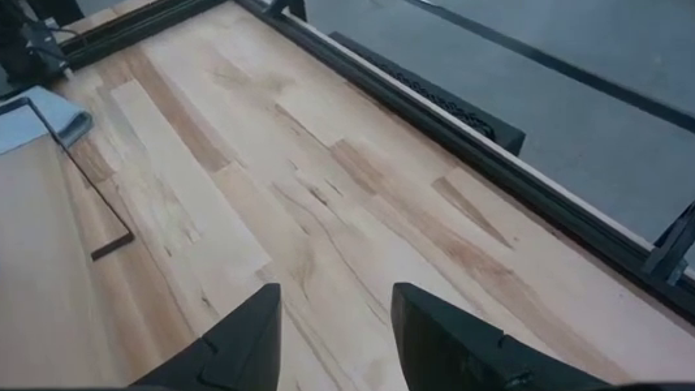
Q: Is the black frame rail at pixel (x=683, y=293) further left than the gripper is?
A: No
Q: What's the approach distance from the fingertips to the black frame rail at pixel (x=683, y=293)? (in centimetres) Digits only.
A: 18.5
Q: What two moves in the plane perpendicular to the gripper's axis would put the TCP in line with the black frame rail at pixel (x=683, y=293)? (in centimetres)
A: right: 28.4, down: 10.5
